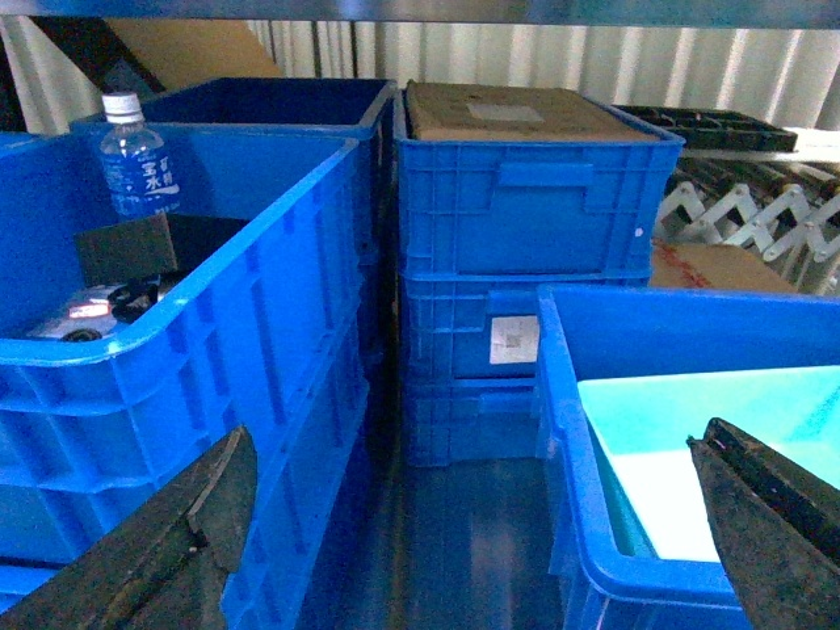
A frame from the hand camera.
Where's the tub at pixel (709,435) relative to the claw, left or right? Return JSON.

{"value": "right"}

